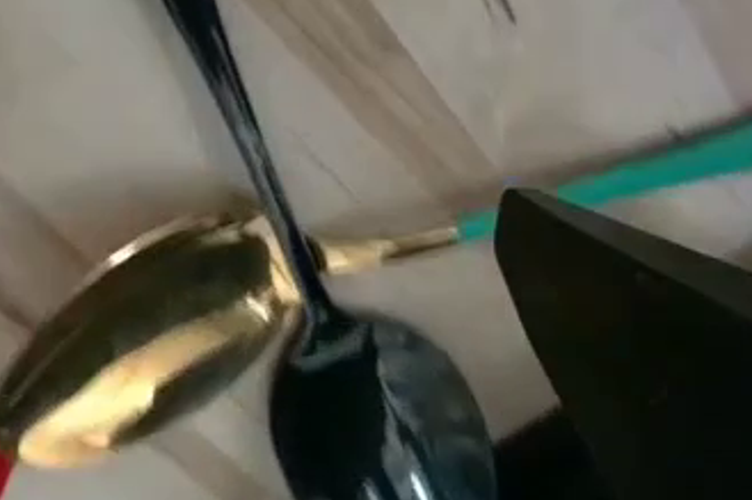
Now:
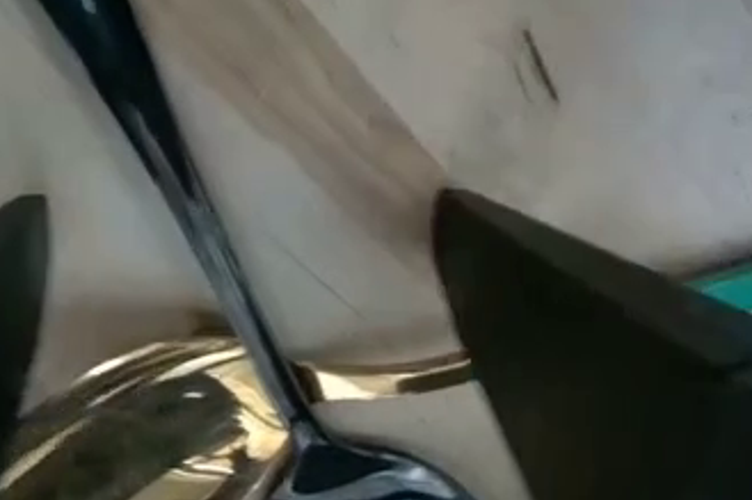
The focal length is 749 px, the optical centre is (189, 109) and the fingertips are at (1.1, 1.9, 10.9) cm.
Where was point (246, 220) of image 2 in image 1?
[273, 118]
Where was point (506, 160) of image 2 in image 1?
[477, 71]
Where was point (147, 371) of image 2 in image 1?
[187, 241]
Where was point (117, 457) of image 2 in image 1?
[160, 317]
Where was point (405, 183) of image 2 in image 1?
[399, 89]
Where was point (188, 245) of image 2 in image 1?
[227, 136]
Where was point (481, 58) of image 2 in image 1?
out of view
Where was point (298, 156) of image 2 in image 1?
[317, 65]
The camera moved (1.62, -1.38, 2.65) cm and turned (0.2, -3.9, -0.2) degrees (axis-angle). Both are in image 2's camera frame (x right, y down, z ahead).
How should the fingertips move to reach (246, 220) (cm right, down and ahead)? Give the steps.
In image 1: (273, 118)
Lens distortion: small
Without the rotation = (273, 118) rotated by (-0.2, 3.9, 0.2) degrees = (325, 121)
Disparity in y = 121 - 220 = -99 px
Pixels from centre = 121 - 109 = 12 px
Depth = (focal length × move down - pixels from centre × move ahead) / disparity = (749 × (-1.38) - 12 × 2.65) / (-99) = (-1033.62 - 31.8) / (-99) = -1065.42 / (-99) = 10.8 cm
Right of the camera = (x - centre x) × depth / focal length = (246 - 189) × 10.8 / 749 = 0.8 cm
Down from the camera = (y - centre y) × depth / focal length = (220 - 109) × 10.8 / 749 = 1.6 cm
From the fingertips = (right, down, depth) - fingertips = (0.8, 1.6, 10.8) - (1.1, 1.9, 10.9) = (-0.3, -0.3, -0.1) cm
Between the fingers? yes
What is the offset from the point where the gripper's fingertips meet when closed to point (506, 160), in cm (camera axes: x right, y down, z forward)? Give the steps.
In image 1: (477, 71)
Lens distortion: small
Without the rotation = (477, 71) rotated by (-0.2, 3.9, 0.2) degrees = (537, 74)
Disparity in y = 74 - 160 = -86 px
Pixels from centre = 74 - 109 = -35 px
Depth = (focal length × move down - pixels from centre × move ahead) / disparity = (749 × (-1.38) - (-35) × 2.65) / (-86) = (-1033.62 - (-92.75)) / (-86) = -940.87 / (-86) = 10.9 cm
Right of the camera = (x - centre x) × depth / focal length = (506 - 189) × 10.9 / 749 = 4.6 cm
Down from the camera = (y - centre y) × depth / focal length = (160 - 109) × 10.9 / 749 = 0.7 cm
From the fingertips = (right, down, depth) - fingertips = (4.6, 0.7, 10.9) - (1.1, 1.9, 10.9) = (3.5, -1.2, 0.0) cm
Between the fingers? maybe
